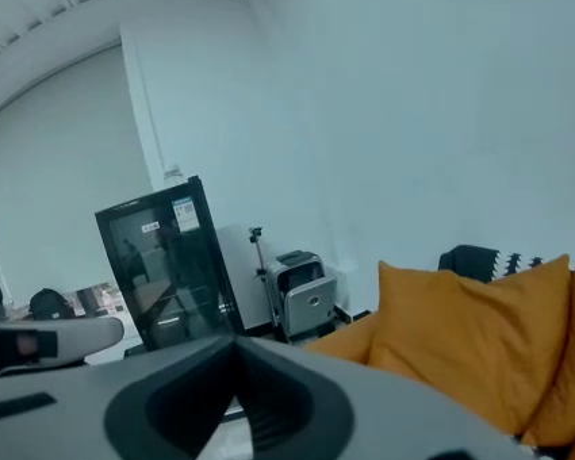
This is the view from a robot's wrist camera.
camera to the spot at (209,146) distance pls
I'd estimate 1.132 m.
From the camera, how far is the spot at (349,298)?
Close to 1.263 m.
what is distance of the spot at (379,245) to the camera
Maybe 1.037 m.
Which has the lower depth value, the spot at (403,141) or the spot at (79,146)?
It looks like the spot at (403,141) is nearer.
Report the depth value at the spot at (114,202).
Somewhere near 1.064 m.
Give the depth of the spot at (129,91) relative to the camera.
I'd estimate 1.012 m.
